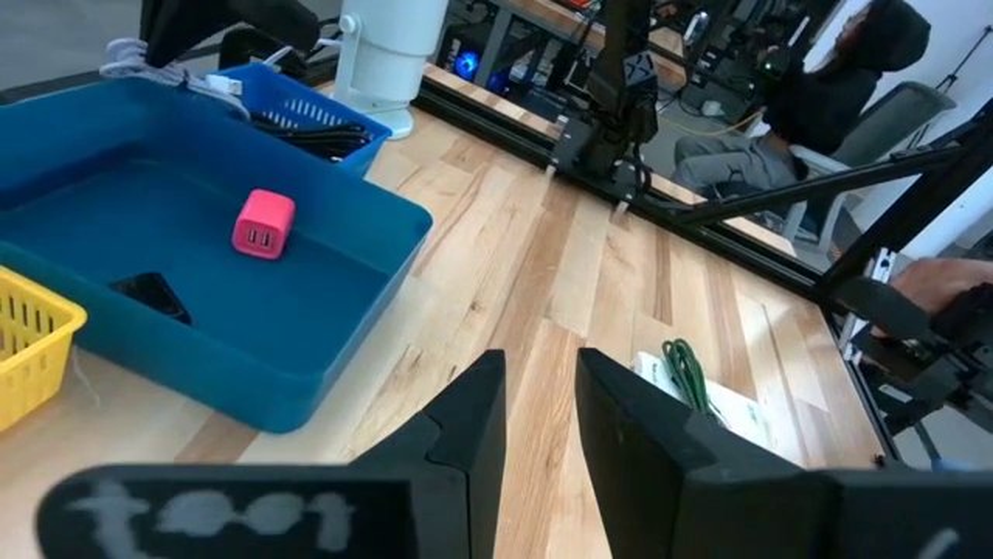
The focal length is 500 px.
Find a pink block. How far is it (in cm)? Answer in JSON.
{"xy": [264, 224], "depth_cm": 35.2}
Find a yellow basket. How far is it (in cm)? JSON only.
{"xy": [42, 317], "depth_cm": 23.5}
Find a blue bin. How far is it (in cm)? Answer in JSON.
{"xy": [132, 165], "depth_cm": 39.0}
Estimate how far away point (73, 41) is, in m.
2.02
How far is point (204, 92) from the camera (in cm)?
38.8
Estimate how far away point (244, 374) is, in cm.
24.6
